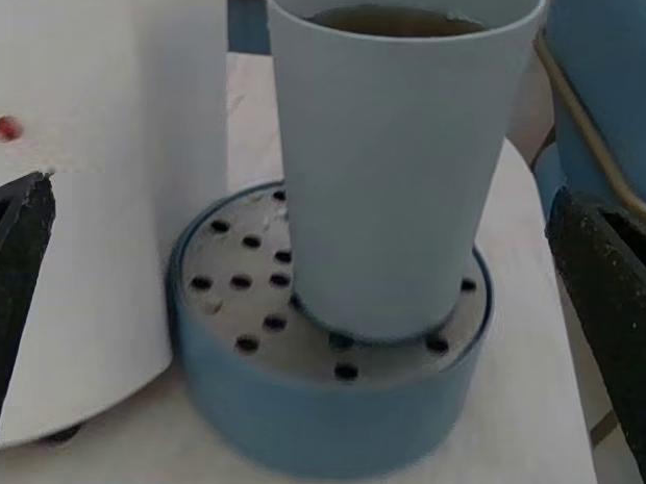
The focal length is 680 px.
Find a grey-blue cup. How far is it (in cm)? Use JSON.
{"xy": [393, 103], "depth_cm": 18.9}
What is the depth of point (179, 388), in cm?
29.8
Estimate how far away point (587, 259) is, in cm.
12.0
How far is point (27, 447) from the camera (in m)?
0.281
